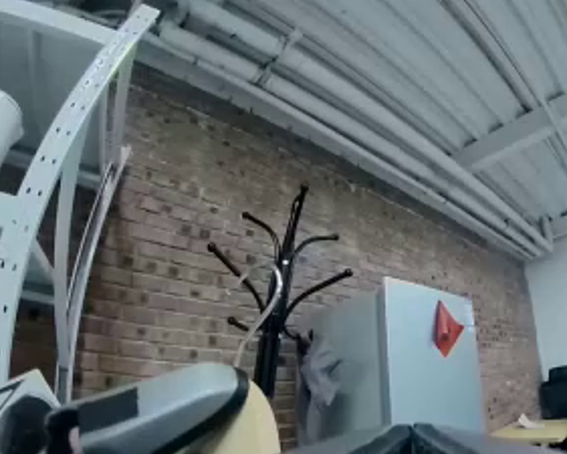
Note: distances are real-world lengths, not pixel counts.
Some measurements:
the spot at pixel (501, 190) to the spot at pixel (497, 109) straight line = 1.04 m
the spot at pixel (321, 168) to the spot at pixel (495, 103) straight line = 1.27 m
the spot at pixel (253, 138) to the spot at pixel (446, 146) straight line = 1.48 m
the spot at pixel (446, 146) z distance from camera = 2.15 m
